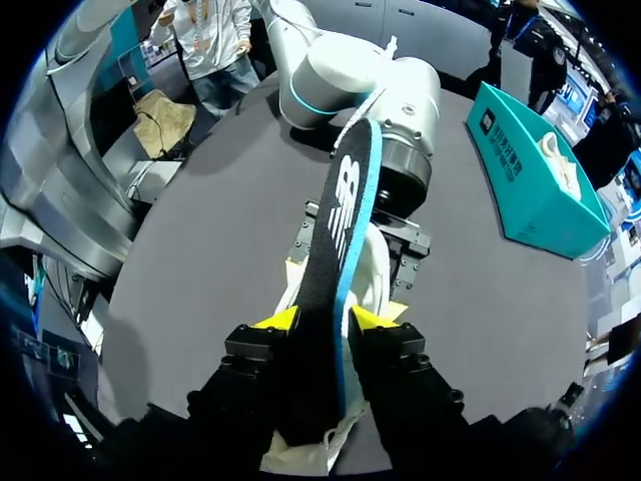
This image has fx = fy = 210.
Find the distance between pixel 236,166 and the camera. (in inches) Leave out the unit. 13.2
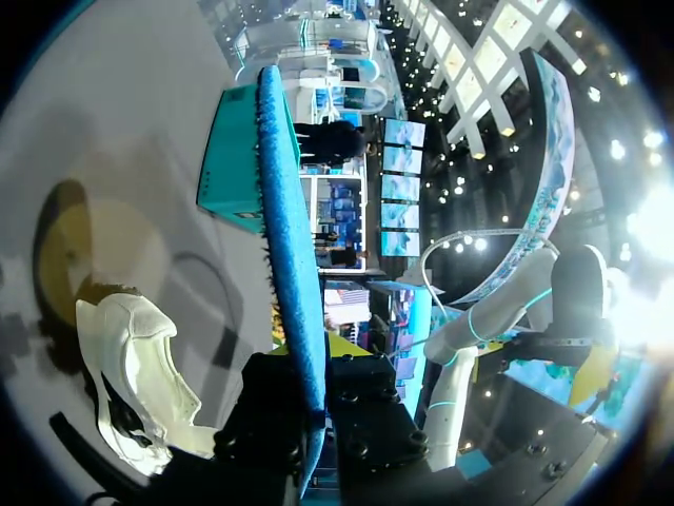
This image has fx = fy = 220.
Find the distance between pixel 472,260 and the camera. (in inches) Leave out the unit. 187.0
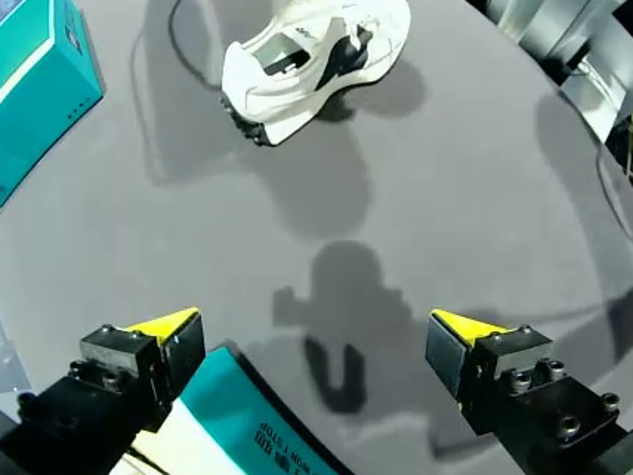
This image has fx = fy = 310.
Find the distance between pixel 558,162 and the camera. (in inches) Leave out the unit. 13.3
